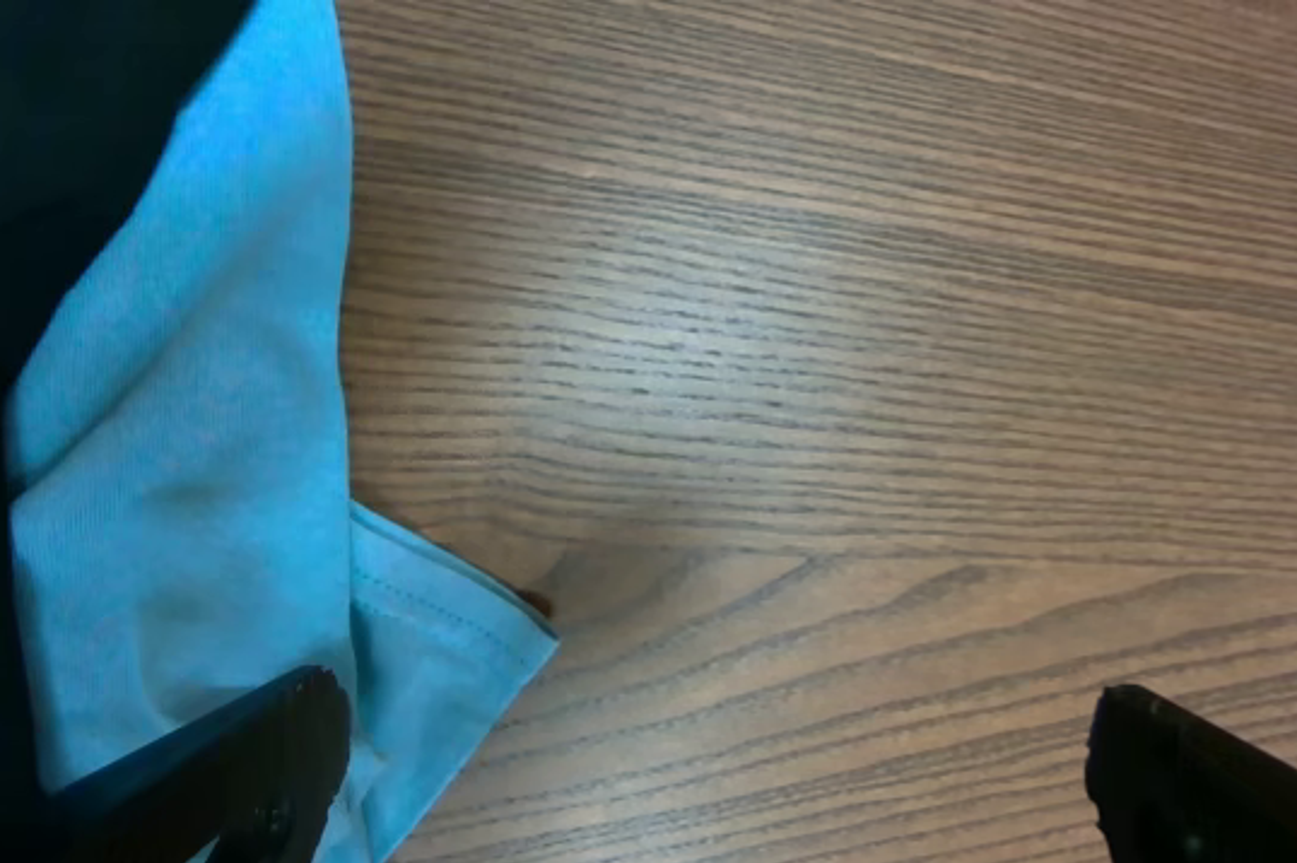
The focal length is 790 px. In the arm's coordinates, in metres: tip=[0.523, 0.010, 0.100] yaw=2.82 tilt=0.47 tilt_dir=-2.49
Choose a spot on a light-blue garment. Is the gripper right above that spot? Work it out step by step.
Light-blue garment: at (215, 574)
Going straight down, the gripper lands at: (604, 539)
Gap right in the picture ≈ -0.082 m
Gap up in the picture ≈ -0.001 m
Picture right, in the arm's axes = (cos(yaw), sin(yaw)) = (cos(2.82), sin(2.82)) = (-0.949, 0.316)
Picture up, in the arm's axes = (-sin(yaw), cos(yaw)) = (-0.316, -0.949)
Move = gap right · picture right + gap up · picture up = -0.082 · (-0.949, 0.316) + (-0.001) · (-0.316, -0.949) = (0.078, -0.025) m
Goal = tip + move = (0.523, 0.010) + (0.078, -0.025) = (0.601, -0.015) m
Length of the move = √(0.078² + (-0.025)²) = 0.082 m
Lined up (within 0.02 m)? 0.082 ≥ 0.02, so no
